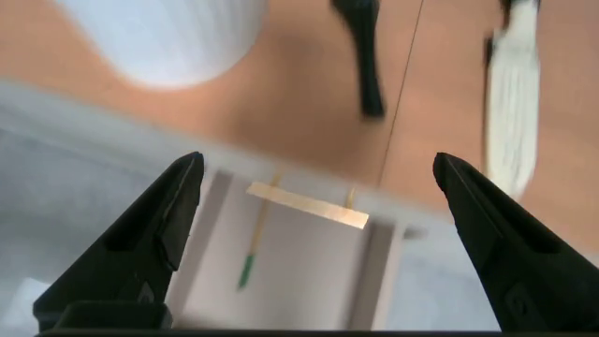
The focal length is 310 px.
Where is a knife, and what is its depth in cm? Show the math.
Pixel: (514, 103)
Endpoints: (485, 99), (538, 100)
Size in pixels = √((538 - 485)² + (100 - 99)²) = 53 px
True size ≈ 5.0 cm
Depth = focal length × true size / size in pixels = 310 × 5.0 / 53 = 29.2 cm
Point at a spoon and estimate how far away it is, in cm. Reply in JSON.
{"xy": [364, 56], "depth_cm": 26.8}
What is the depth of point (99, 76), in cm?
26.5
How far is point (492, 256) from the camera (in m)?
0.088
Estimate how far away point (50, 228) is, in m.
0.943
